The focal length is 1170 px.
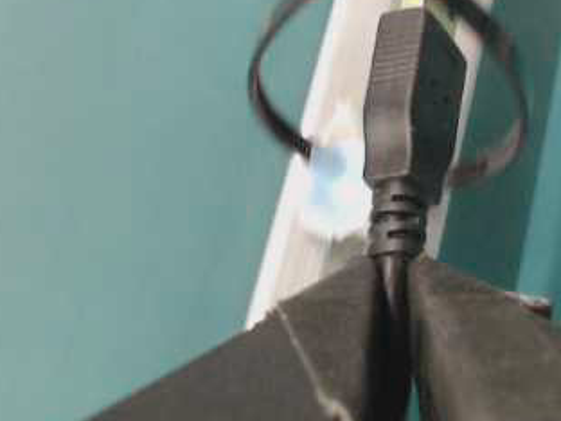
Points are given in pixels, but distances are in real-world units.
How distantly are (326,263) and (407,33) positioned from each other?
0.057 m

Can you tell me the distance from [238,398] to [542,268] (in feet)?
0.502

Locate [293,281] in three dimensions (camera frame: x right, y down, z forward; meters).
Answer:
(0.002, 0.013, 0.209)

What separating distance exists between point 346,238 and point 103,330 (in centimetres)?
5.0

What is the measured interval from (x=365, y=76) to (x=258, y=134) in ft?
0.107

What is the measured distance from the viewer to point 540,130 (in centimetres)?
24.5

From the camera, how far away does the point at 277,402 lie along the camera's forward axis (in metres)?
0.089

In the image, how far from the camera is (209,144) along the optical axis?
237 mm

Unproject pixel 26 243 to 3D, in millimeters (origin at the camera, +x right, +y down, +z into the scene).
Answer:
(-48, 6, 226)

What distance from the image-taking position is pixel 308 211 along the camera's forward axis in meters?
0.202

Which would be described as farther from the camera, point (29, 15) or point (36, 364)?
point (29, 15)

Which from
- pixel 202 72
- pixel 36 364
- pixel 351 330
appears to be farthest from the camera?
pixel 202 72

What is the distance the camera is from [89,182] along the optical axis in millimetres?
232

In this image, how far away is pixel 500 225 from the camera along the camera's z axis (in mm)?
235

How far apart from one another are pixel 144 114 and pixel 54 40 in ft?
0.081

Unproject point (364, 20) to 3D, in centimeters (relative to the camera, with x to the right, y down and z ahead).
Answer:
(1.6, -3.6, 22.3)

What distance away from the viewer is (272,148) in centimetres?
23.8

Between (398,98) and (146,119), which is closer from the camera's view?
(398,98)

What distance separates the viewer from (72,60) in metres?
0.243

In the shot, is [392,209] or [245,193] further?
[245,193]

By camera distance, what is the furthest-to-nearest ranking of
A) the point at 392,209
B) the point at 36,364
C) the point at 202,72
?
1. the point at 202,72
2. the point at 36,364
3. the point at 392,209

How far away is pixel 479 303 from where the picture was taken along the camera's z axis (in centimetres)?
12.1

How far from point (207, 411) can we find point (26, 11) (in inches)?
6.92
